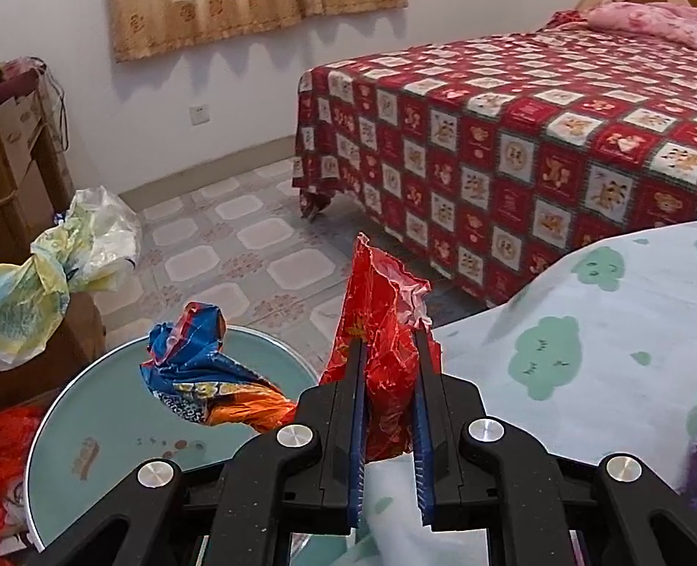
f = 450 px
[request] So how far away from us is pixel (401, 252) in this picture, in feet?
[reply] 5 feet
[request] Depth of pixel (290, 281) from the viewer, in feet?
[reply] 5 feet
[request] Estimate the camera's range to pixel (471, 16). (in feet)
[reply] 8 feet
